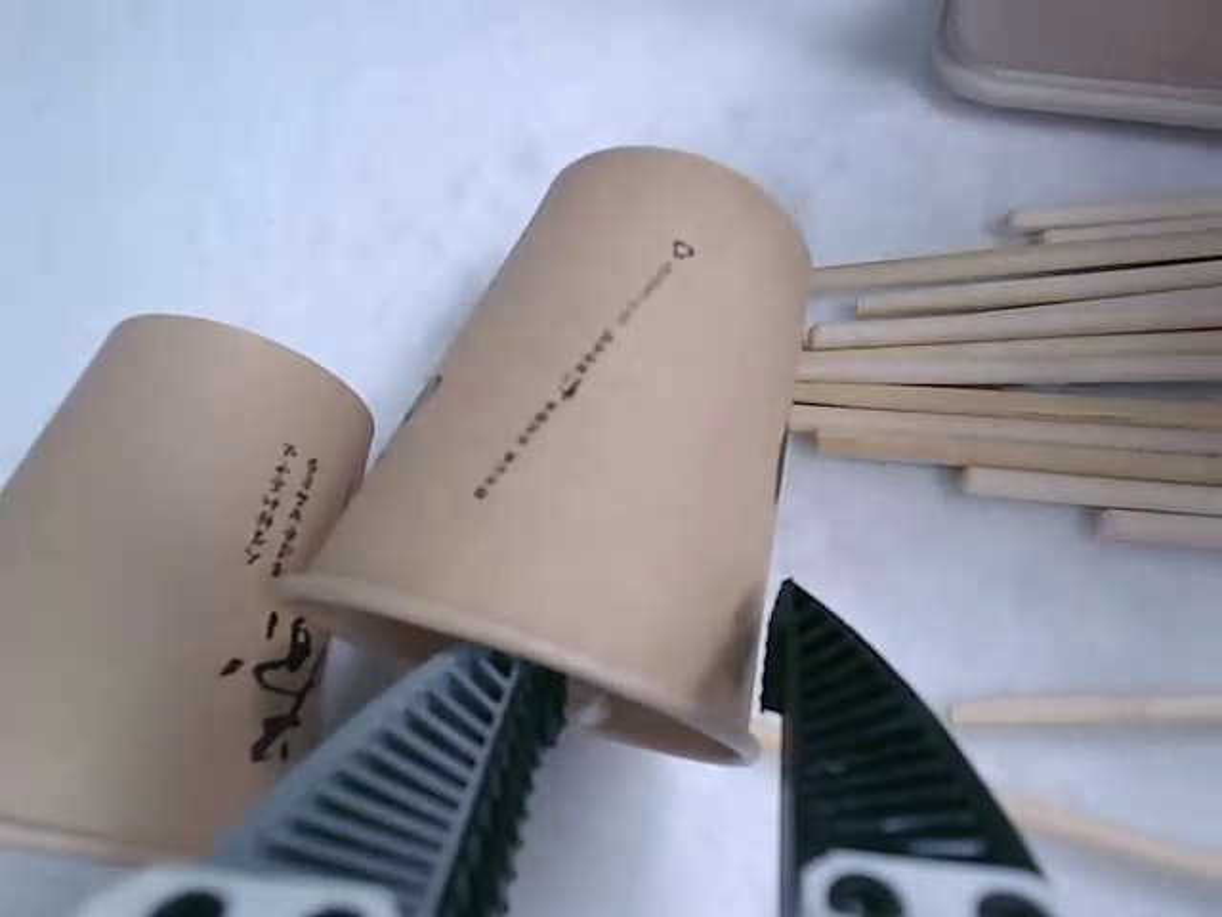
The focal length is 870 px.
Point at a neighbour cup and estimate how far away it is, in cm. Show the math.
Location: (174, 554)
Opposite edges: (109, 858), (213, 324)
Size in pixels = sqrt((213 - 109)^2 + (858 - 324)^2) = 544 px
True size: about 7.6 cm
Distance = focal length * true size / size in pixels = 870 * 7.6 / 544 = 12.2 cm
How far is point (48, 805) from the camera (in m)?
0.106
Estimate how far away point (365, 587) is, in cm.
9.8
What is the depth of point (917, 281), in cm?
16.2
